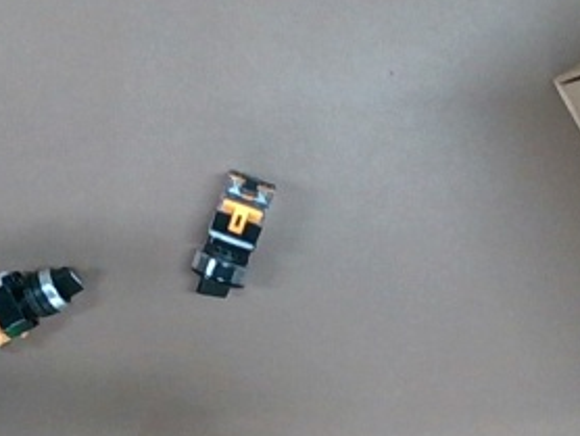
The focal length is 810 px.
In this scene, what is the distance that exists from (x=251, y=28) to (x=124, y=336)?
0.208 metres

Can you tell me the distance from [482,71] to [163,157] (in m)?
0.203

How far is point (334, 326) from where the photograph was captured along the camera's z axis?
515 mm

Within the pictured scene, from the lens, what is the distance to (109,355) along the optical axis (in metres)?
0.512

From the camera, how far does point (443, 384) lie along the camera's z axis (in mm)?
519

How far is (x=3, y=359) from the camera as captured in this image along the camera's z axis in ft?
1.677

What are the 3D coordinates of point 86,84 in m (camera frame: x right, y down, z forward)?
(-0.125, -0.081, 0.502)

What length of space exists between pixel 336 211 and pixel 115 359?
0.170 meters

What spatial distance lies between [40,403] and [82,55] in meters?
0.222

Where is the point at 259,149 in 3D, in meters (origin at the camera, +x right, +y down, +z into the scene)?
(-0.019, -0.042, 0.507)

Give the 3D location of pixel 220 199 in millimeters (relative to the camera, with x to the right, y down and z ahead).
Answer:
(-42, -10, 484)

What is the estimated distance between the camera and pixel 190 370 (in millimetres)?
514

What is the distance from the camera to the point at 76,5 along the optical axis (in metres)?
0.500

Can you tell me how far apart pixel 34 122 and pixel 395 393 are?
285mm

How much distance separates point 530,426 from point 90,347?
29.2 cm

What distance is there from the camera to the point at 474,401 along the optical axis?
0.520 metres

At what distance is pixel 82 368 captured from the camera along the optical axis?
0.513 m

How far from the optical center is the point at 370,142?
1.668 feet
